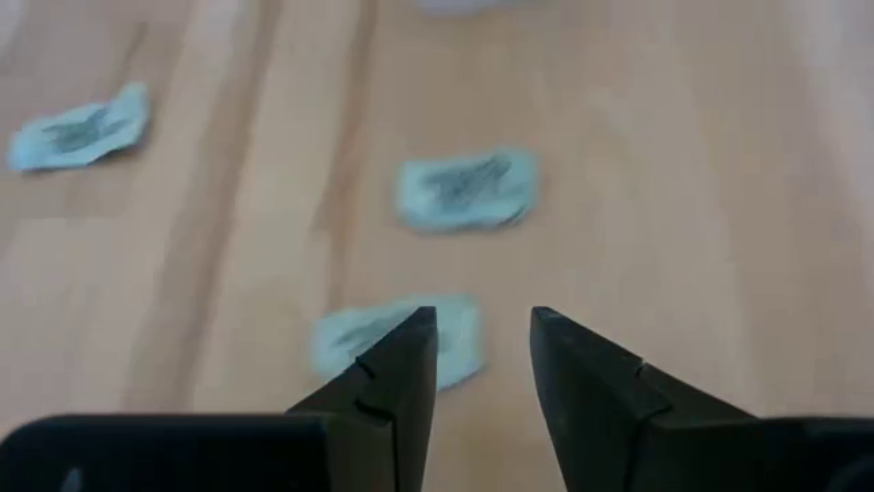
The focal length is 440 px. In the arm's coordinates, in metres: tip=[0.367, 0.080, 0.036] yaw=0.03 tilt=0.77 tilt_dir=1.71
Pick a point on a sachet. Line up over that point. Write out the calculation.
Sachet: at (458, 339)
Spot straight below the gripper: (482, 353)
Gap right in the picture ≈ -0.008 m
Gap up in the picture ≈ 0.004 m
Picture right, in the arm's axes = (cos(yaw), sin(yaw)) = (cos(0.03), sin(0.03)) = (1.000, 0.030)
Picture up, in the arm's axes = (-sin(yaw), cos(yaw)) = (-0.030, 1.000)
Move = gap right × picture right + gap up × picture up = -0.008 × (1.000, 0.030) + 0.004 × (-0.030, 1.000) = (-0.008, 0.004) m
Goal = tip + move = (0.367, 0.080) + (-0.008, 0.004) = (0.359, 0.084) m
Length of the move = √((-0.008)² + 0.004²) = 0.009 m
Already lined up (within 0.02 m)? 0.009 < 0.02, so yes
